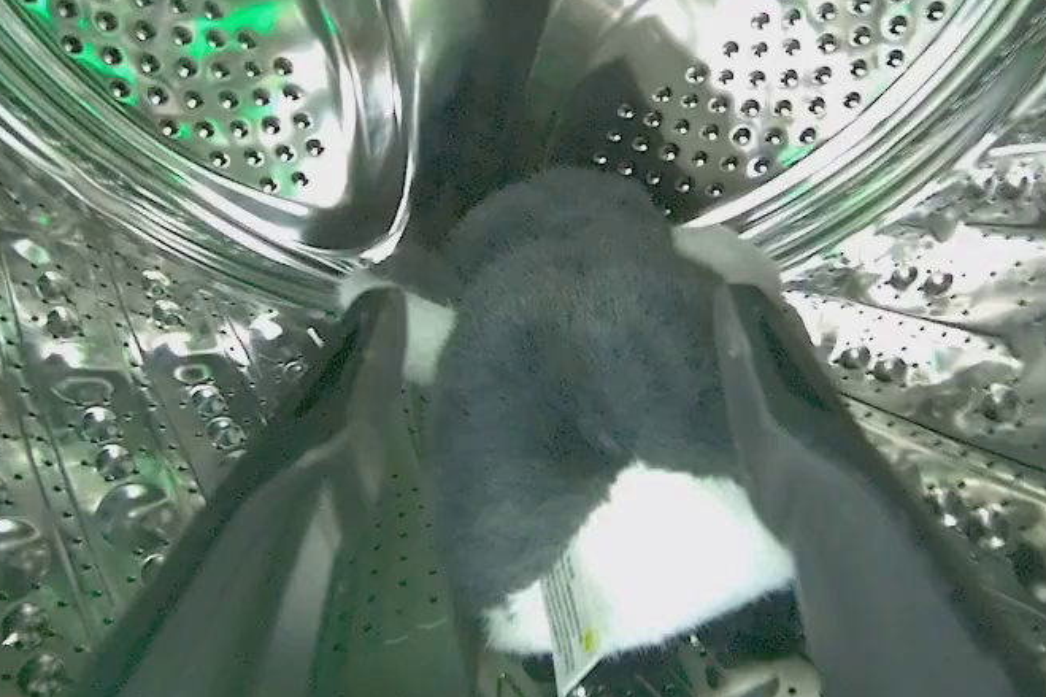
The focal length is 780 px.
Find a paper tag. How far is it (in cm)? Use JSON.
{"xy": [567, 596], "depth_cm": 22.3}
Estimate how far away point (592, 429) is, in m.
0.223
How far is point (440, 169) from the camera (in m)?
0.373
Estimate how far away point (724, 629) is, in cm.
21.7
